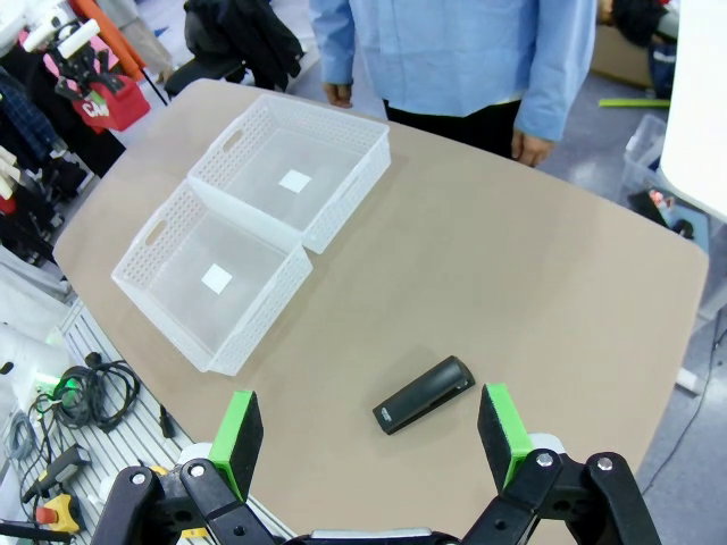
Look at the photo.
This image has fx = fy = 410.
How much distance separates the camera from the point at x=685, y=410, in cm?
I'd say 107.9cm.

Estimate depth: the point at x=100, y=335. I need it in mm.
The point at x=100, y=335 sits about 840mm away.

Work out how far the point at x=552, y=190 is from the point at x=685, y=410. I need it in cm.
approx 115.9cm

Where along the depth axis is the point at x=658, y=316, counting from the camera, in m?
0.431m or so.

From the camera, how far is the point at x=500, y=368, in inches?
The depth is 18.2in.

